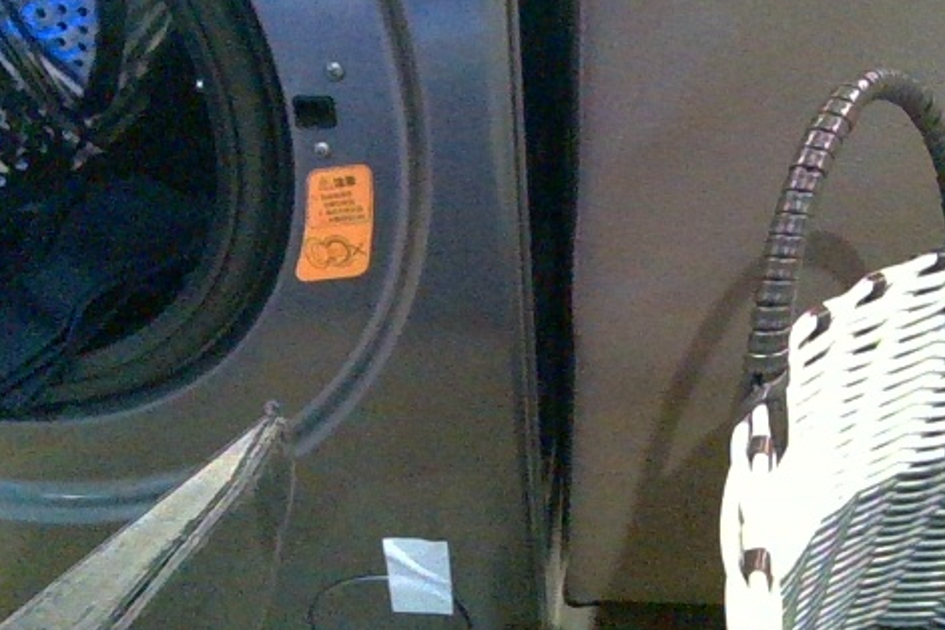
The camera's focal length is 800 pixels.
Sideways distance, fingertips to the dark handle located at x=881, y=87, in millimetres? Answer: About 99 millimetres to the right, I think.
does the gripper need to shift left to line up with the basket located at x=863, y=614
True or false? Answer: false
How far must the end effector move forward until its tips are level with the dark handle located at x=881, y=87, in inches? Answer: The dark handle located at x=881, y=87 is 6.4 inches ahead.
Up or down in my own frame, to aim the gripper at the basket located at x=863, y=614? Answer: Move down.
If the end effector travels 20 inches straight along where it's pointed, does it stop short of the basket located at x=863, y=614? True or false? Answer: false
